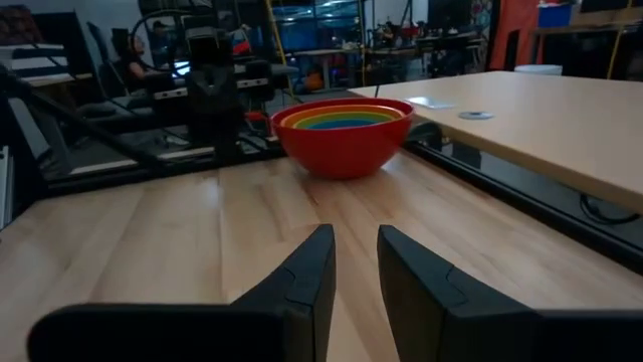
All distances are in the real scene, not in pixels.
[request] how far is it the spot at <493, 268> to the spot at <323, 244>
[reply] 12.4 in
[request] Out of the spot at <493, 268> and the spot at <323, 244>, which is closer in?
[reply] the spot at <323, 244>
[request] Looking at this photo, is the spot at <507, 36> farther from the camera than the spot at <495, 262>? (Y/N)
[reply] Y
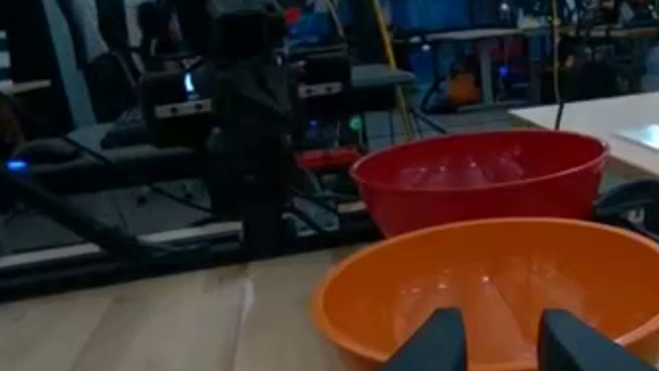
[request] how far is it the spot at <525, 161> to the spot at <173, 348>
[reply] 15.8 in
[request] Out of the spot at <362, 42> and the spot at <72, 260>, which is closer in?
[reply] the spot at <72, 260>
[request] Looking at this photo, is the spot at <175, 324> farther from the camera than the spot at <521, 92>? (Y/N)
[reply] N
